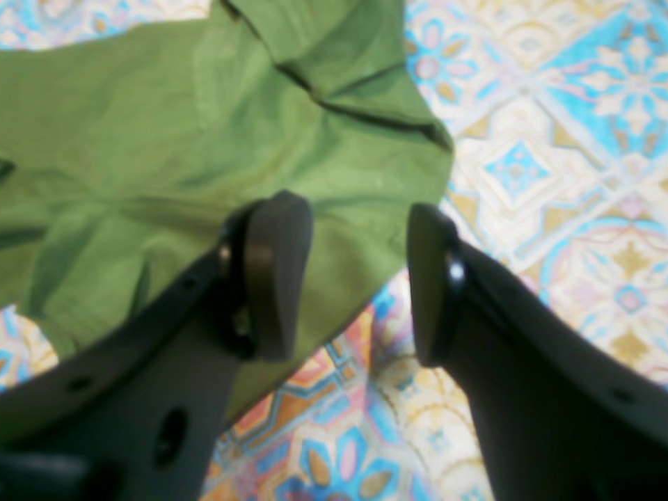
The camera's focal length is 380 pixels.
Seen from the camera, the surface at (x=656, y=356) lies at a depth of 17.6 cm.
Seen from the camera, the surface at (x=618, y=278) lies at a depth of 18.8 cm.
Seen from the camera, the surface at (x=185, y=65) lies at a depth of 26.0 cm.
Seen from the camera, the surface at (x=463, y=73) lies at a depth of 23.2 cm.
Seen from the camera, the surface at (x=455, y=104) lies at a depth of 22.8 cm.
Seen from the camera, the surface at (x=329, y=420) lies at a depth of 19.6 cm.
